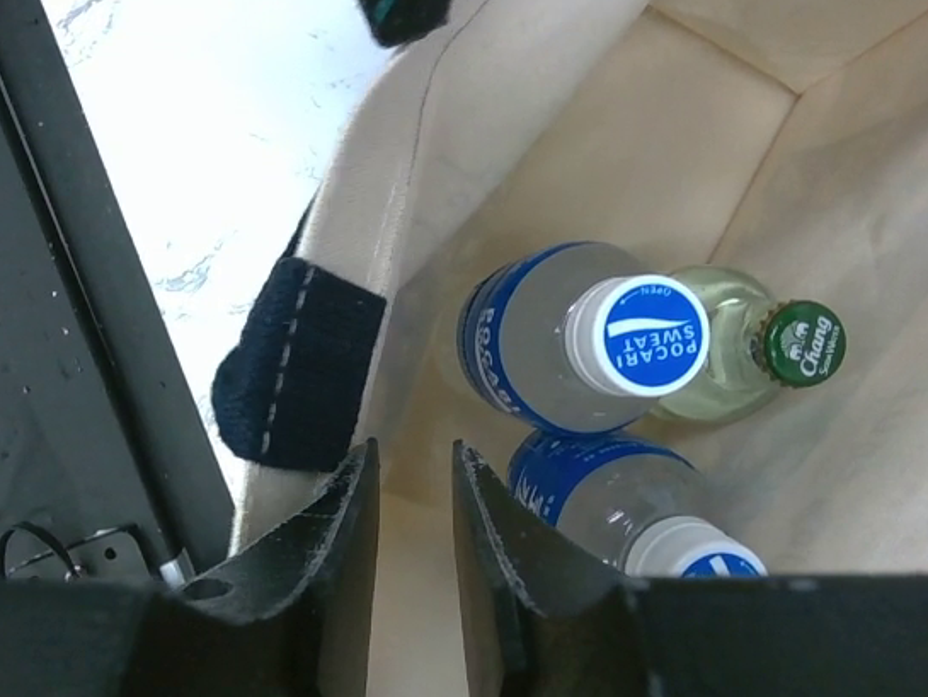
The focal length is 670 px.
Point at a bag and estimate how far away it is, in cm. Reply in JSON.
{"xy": [763, 121], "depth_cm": 36.8}
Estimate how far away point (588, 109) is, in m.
0.361
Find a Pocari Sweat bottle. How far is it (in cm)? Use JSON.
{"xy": [574, 338], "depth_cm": 16.8}
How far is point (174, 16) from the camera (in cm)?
34.3
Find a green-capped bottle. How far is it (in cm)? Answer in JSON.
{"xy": [772, 346], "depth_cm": 20.3}
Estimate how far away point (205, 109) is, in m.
0.346
